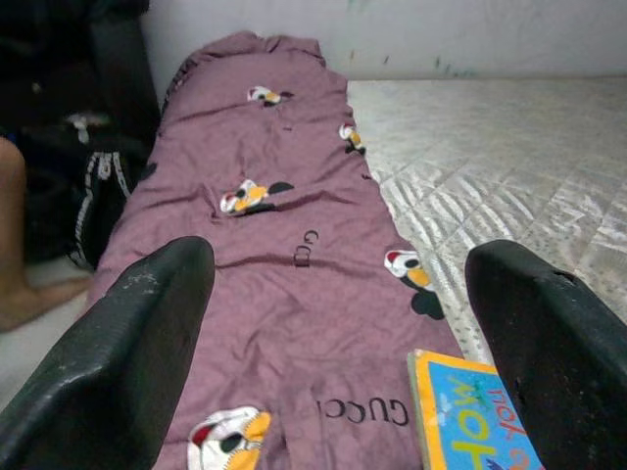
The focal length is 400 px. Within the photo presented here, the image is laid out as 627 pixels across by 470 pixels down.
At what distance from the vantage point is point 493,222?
71.4cm

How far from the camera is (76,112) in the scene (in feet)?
3.275

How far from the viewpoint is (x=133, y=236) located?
0.651m

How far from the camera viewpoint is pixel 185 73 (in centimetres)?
120.6

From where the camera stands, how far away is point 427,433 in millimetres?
373

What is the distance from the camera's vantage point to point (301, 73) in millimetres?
1174

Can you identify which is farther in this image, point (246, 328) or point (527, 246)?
point (527, 246)

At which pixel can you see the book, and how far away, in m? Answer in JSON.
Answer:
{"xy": [469, 416], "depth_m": 0.399}

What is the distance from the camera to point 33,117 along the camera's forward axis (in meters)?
0.988

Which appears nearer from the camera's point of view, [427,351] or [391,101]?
[427,351]

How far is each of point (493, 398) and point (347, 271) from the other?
0.237m

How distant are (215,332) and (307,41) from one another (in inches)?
42.13

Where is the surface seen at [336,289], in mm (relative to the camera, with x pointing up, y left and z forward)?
(-75, -28, 551)

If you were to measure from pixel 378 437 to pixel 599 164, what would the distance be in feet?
2.835

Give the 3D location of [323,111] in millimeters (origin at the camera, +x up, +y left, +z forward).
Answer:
(319, -19, 1033)

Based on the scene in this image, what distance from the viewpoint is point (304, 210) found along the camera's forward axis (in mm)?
693

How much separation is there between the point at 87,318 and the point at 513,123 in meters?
1.210

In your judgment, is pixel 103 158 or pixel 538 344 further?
pixel 103 158
